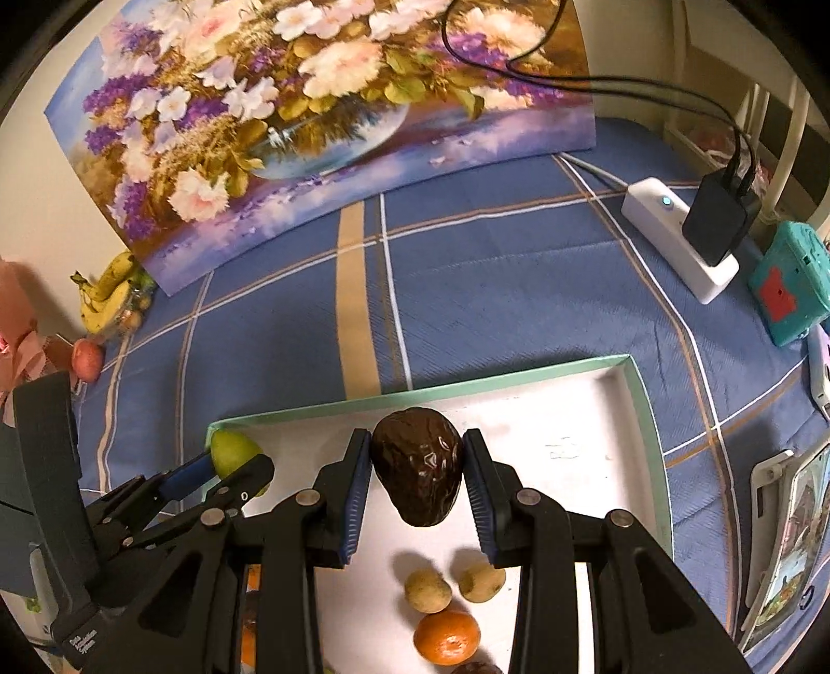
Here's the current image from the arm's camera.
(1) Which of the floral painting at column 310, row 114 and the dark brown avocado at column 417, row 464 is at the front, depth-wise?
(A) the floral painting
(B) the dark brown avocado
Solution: B
